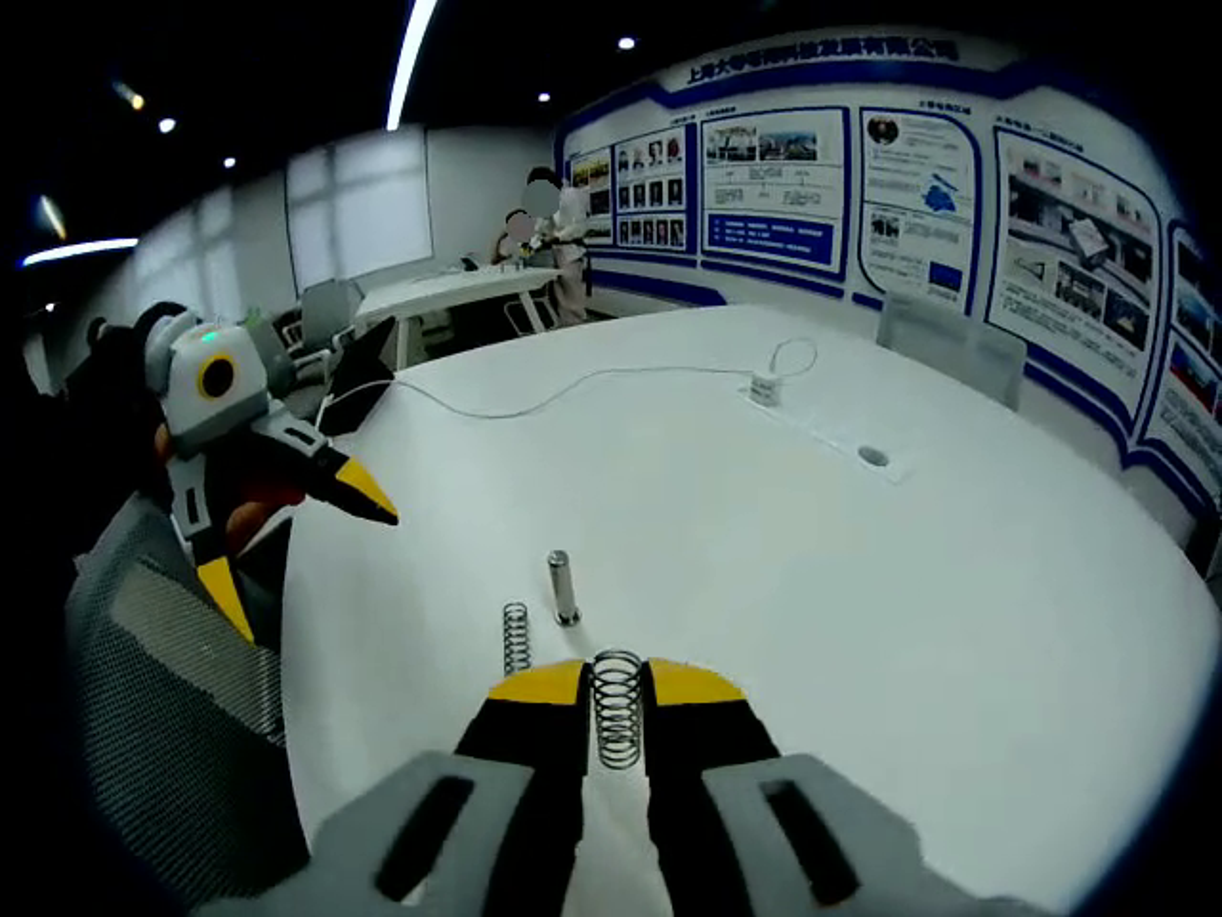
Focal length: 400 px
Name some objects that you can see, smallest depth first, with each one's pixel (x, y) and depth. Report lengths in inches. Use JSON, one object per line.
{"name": "metal pin", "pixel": [568, 614], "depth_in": 9.5}
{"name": "white power adapter", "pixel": [764, 390], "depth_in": 19.5}
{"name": "white table", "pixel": [403, 300], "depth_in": 67.1}
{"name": "blue white wall poster", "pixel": [774, 184], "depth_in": 74.6}
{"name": "gray mesh chair", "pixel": [329, 306], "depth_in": 84.2}
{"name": "blue white wall poster", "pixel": [650, 169], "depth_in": 105.9}
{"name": "blue white wall poster", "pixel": [590, 172], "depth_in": 130.9}

